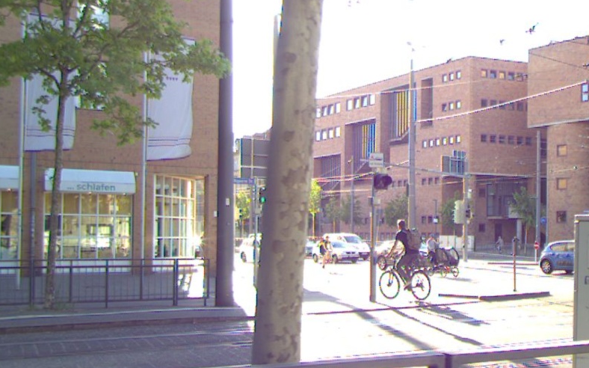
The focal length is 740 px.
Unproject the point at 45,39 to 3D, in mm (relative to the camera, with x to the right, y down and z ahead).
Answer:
(-4438, -2487, 14001)

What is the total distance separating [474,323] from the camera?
12083 mm

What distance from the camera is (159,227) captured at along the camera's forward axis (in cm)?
2979

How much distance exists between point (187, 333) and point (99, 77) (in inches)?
187

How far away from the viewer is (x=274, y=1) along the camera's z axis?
257 centimetres

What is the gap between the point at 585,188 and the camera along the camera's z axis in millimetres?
72691

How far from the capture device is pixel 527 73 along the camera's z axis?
7785 cm

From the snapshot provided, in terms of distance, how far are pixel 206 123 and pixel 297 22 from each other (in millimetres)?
27589

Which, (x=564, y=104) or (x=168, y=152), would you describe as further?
(x=564, y=104)

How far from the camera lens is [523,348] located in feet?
31.4

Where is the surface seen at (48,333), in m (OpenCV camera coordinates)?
(-3.58, 2.12, 11.18)

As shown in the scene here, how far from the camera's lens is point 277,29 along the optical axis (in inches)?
102

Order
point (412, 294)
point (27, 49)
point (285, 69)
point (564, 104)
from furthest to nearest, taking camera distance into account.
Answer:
point (564, 104) > point (412, 294) > point (27, 49) > point (285, 69)

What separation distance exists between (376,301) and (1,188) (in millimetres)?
17006

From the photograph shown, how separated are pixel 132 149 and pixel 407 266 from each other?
46.8 ft

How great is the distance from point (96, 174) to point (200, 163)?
4.03m

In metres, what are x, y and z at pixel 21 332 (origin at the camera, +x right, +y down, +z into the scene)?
(-4.01, 2.13, 11.36)

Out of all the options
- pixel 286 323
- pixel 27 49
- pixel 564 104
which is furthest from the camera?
pixel 564 104

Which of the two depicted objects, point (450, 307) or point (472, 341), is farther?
point (450, 307)

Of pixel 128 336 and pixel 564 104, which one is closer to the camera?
pixel 128 336

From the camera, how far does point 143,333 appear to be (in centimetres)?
1112

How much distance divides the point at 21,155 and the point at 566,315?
2645cm

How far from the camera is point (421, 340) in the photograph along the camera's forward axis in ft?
33.4
